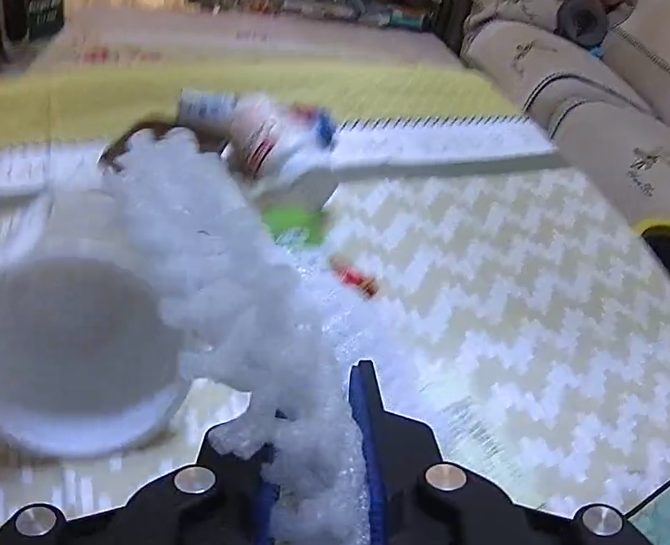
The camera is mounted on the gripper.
[request] Give me the depth of pixel (102, 470). Answer in a sentence.
[reply] The distance from the camera to pixel (102, 470) is 183 mm.
[request] Let me know whether pixel (261, 346) is farther from the camera than 40 mm.
[reply] yes
[request] Depth of pixel (256, 18) from the viewer? Answer in a sentence.
[reply] Pixel (256, 18) appears at a camera distance of 2157 mm.
[request] How far from pixel (143, 69) is pixel (651, 68)? Answer in a sentence.
[reply] The distance of pixel (651, 68) from pixel (143, 69) is about 1994 mm.
[request] Estimate depth: pixel (143, 69). Answer in a sentence.
[reply] The camera is separated from pixel (143, 69) by 383 mm.
[request] Calculate the distance from pixel (561, 419) to pixel (256, 18). Answer in a sentence.
[reply] Pixel (256, 18) lies at a distance from pixel (561, 419) of about 2335 mm.
